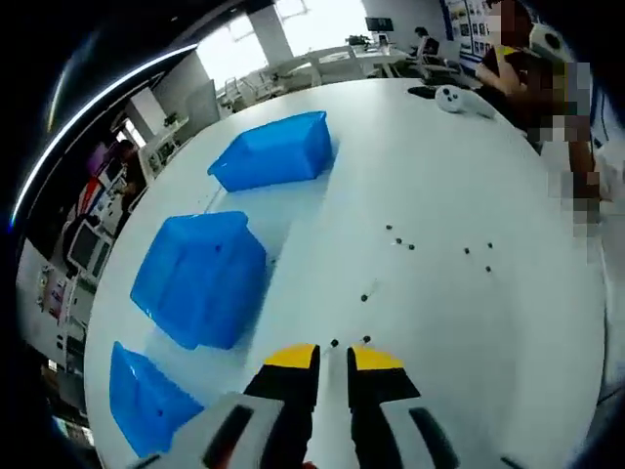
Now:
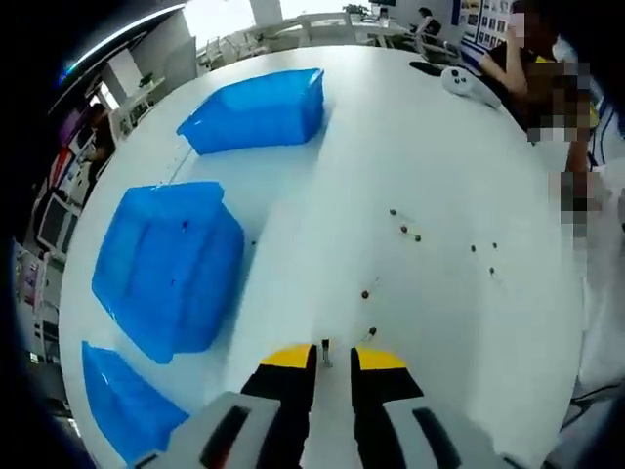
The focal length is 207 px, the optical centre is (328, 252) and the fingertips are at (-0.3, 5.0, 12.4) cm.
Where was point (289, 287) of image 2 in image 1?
[303, 296]
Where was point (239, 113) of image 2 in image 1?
[259, 155]
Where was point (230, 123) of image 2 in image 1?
[252, 164]
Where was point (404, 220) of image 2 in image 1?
[400, 233]
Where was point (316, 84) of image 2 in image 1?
[321, 125]
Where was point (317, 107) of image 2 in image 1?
[325, 143]
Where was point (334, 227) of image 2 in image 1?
[340, 244]
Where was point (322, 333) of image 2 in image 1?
[332, 334]
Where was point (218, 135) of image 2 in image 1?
[242, 174]
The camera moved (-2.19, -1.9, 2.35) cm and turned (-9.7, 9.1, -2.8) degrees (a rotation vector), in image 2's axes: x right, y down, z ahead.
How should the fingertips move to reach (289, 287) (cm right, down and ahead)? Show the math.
In image 1: (303, 296)
Lens distortion: small
With the camera's turn undone = (303, 296) rotated by (9.7, -9.1, 2.8) degrees = (268, 259)
Parallax in y = 259 − 287 = -28 px
Pixels from centre = 259 − 252 = 7 px
Depth = (focal length × move down − pixels from centre × move ahead) ÷ parallax = (207 × (-1.9) − 7 × 2.35) ÷ (-28) = (-393.3 − 16.45) ÷ (-28) = -409.75 ÷ (-28) = 14.6 cm
Right of the camera = (x − centre x) × depth ÷ focal length = (289 − 328) × 14.6 ÷ 207 = -2.8 cm
Down from the camera = (y − centre y) × depth ÷ focal length = (287 − 252) × 14.6 ÷ 207 = 2.5 cm
Offset = (right, down, depth) − fingertips = (-2.8, 2.5, 14.6) − (-0.3, 5.0, 12.4) = (-2.5, -2.5, 2.2) cm
Between the fingers? no
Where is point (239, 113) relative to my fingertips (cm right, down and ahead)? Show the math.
In image 1: (259, 155)
Lens distortion: too large to triangulate
Depth ≈ 15.9 cm
Right of the camera ≈ -9.0 cm
Down from the camera ≈ -14.0 cm
Offset = (right, down, depth) − fingertips = (-9.0, -14.0, 15.9) − (-0.3, 5.0, 12.4) = (-8.7, -19.0, 3.5) cm
Between the fingers? no
